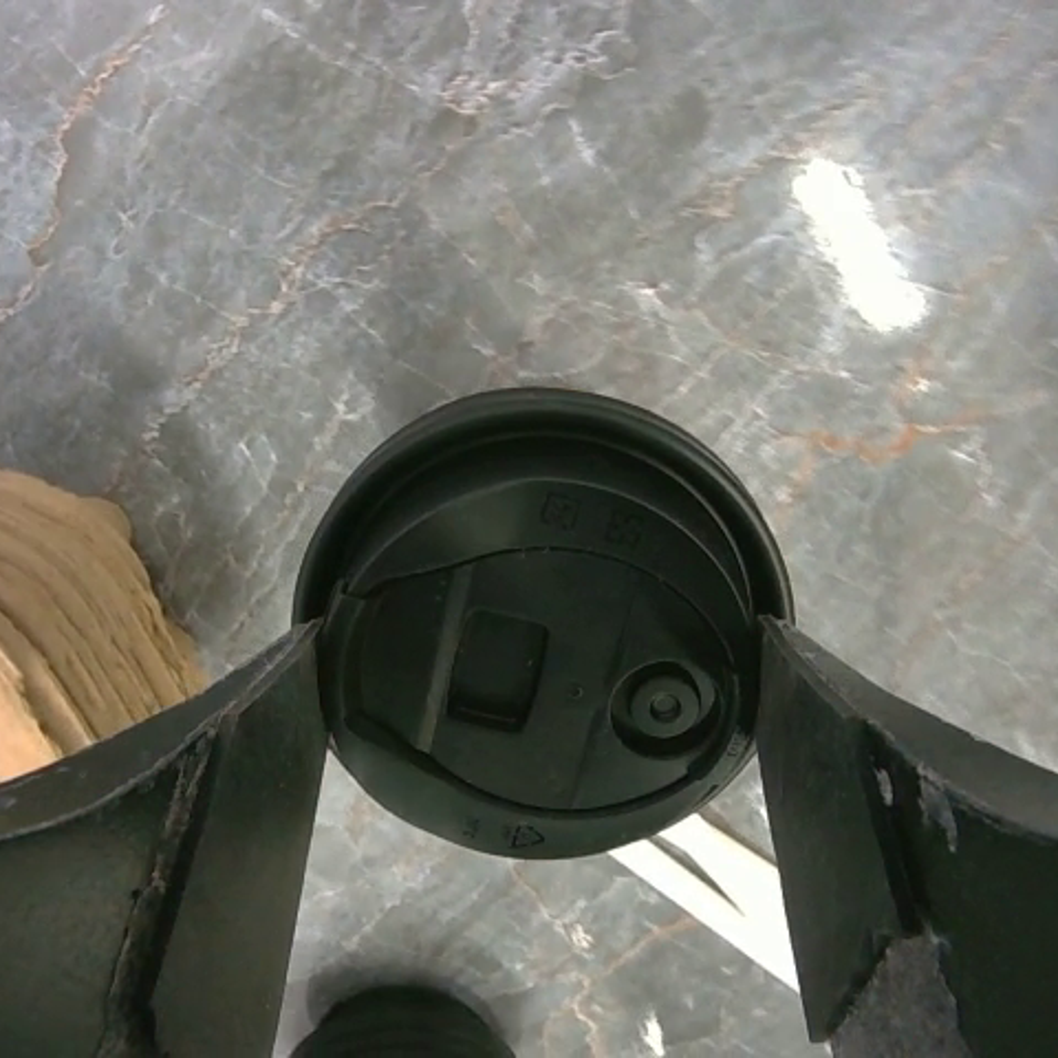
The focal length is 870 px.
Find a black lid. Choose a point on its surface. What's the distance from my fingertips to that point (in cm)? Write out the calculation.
Where the fingertips would meet: at (544, 640), depth ≈ 14.9 cm
Black lid: at (538, 578), depth ≈ 13.8 cm
Ahead = object depth − fingertip depth = 13.8 − 14.9 = -1.1 cm
Right of the fingertips ≈ -0.1 cm
Down from the fingertips ≈ -1.1 cm
Total distance = √(ahead² + right² + down²) = √((-1.1)² + (-0.1)² + (-1.1)²) = 1.6 cm
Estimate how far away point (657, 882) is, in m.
0.300
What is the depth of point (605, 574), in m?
0.137
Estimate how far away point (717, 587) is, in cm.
13.8
